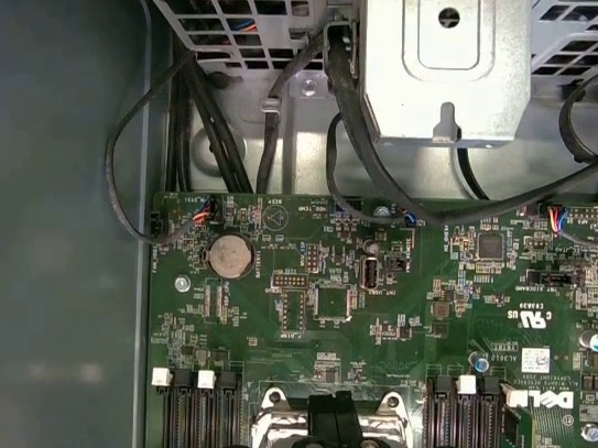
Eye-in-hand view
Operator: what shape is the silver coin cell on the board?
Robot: It's a flat round disc.
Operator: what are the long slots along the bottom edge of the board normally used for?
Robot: holding memory modules
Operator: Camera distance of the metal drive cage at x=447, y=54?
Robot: 12.6 centimeters.
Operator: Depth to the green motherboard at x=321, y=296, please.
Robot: 20.7 centimeters.
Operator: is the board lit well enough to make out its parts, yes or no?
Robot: yes
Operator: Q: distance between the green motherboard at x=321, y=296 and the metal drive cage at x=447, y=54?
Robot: 12.1 centimeters.
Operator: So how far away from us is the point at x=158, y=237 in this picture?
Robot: 20.0 centimeters.
